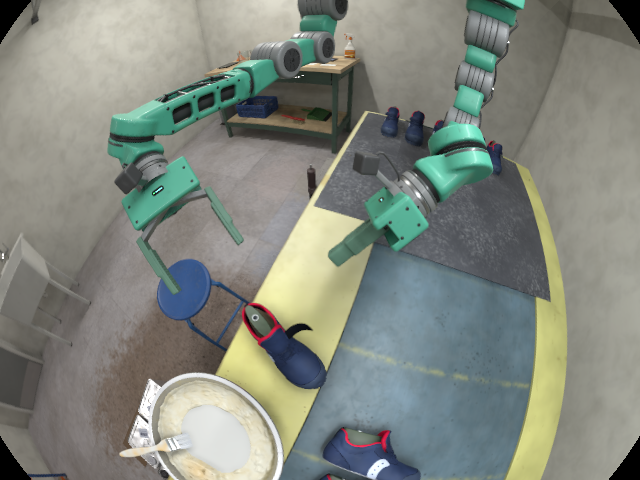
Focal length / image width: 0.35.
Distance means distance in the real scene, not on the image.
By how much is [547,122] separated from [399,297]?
229.2cm

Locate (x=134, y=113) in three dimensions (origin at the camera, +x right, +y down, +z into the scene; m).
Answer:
(-0.286, -0.195, 0.226)

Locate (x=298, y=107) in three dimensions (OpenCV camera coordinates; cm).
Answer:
(-25.5, -157.3, 236.3)

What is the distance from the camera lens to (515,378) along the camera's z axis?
420mm

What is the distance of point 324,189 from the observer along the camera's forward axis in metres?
0.838

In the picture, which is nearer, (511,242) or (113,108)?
(511,242)

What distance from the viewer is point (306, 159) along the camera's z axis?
2137 millimetres

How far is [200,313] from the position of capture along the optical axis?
129.8cm

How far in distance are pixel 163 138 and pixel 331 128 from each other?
206.2cm

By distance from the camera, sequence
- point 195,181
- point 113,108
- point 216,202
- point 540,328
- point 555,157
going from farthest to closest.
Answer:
point 113,108 → point 555,157 → point 540,328 → point 216,202 → point 195,181

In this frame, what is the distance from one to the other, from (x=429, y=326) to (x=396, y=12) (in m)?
2.386

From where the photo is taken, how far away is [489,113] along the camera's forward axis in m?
1.577

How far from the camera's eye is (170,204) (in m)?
0.251

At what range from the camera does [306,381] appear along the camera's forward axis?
44.1 cm

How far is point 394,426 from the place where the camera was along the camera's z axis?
0.408m

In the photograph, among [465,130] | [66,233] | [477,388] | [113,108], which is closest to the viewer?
[465,130]

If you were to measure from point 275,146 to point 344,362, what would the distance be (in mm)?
2292

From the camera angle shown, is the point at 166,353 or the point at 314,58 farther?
the point at 166,353

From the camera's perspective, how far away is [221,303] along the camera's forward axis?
134.2cm

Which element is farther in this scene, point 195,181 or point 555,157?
point 555,157

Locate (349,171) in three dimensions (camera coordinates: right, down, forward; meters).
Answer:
(0.121, -0.282, 0.896)

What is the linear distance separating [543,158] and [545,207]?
0.494 metres

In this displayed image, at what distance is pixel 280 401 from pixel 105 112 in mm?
2764
